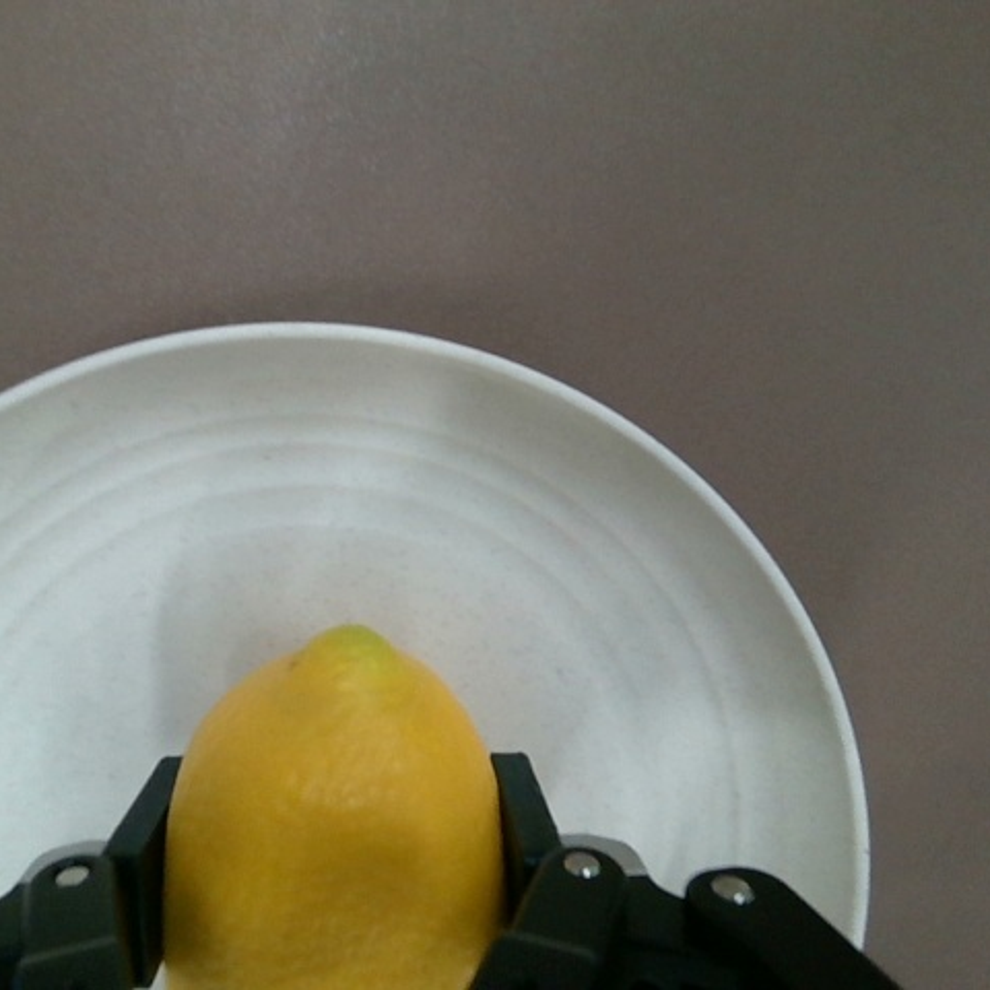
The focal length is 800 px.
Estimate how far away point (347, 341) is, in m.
0.14
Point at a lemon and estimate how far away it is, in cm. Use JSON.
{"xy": [335, 834], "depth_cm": 11.8}
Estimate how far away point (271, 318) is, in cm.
16.8
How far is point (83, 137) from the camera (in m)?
0.16
